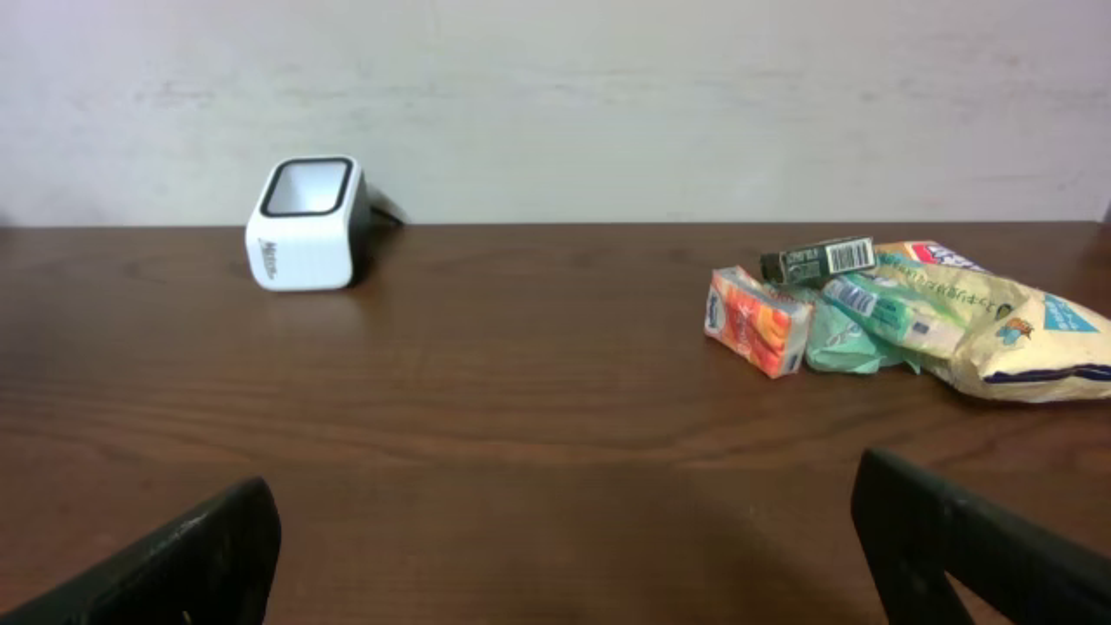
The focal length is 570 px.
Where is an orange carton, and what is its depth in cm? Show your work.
Position in the image: (757, 320)
Edge pixels: (708, 297), (805, 348)
Apparent size = √((805 - 708)² + (348 - 297)²) = 110 px
Real size ≈ 7.2 cm
Distance = focal length · real size / apparent size = 570 · 7.2 / 110 = 37.3 cm
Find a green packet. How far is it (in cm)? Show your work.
Position in the image: (846, 349)
Edge pixels: (818, 370), (851, 318)
Apparent size = √((851 - 818)² + (370 - 318)²) = 62 px
Real size ≈ 4.0 cm
Distance = focal length · real size / apparent size = 570 · 4.0 / 62 = 36.8 cm
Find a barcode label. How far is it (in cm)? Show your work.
Position in the image: (851, 254)
Edge pixels: (828, 260), (872, 252)
Apparent size = √((872 - 828)² + (260 - 252)²) = 45 px
Real size ≈ 3.1 cm
Distance = focal length · real size / apparent size = 570 · 3.1 / 45 = 39.3 cm
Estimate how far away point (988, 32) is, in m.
0.504
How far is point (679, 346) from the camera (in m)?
0.416
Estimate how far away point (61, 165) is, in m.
0.611
